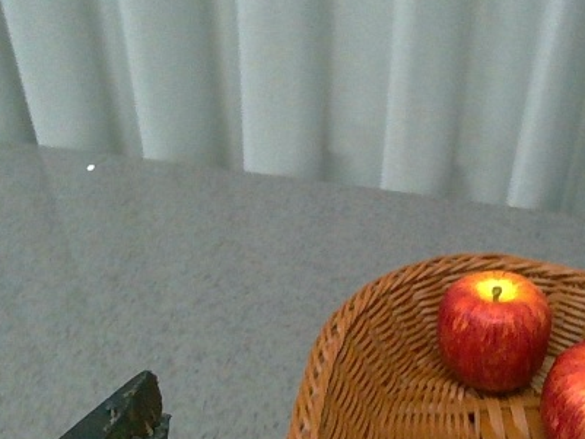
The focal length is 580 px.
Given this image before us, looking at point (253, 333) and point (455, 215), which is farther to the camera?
point (455, 215)

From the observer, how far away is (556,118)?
1.859 ft

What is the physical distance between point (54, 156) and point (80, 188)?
0.373 ft

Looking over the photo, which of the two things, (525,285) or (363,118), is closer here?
(525,285)

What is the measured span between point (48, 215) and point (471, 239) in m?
0.43

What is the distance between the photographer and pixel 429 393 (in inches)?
14.22

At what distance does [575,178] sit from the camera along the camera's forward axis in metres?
0.61

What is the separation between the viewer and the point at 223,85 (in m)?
0.69

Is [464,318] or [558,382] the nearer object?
[558,382]

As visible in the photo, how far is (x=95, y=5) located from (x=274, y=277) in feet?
1.33

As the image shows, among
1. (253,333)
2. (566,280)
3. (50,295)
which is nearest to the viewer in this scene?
(566,280)

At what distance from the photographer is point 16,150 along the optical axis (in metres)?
0.78

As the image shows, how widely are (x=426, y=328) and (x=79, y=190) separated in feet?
1.46

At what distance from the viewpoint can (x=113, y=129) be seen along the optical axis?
0.78 meters

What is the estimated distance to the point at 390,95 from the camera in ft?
1.96

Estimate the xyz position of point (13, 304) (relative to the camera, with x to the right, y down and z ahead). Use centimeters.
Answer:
(-22.7, 7.0, 48.9)

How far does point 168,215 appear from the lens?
0.61m

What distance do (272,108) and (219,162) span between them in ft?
0.41

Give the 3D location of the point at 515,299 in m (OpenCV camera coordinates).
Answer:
(0.132, 0.047, 0.332)

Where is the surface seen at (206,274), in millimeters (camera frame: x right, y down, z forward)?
(-74, 49, 513)

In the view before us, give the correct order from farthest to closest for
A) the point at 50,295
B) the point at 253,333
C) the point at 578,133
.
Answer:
1. the point at 578,133
2. the point at 50,295
3. the point at 253,333

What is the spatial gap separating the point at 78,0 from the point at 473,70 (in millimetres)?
445

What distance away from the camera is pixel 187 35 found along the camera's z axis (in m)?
0.67
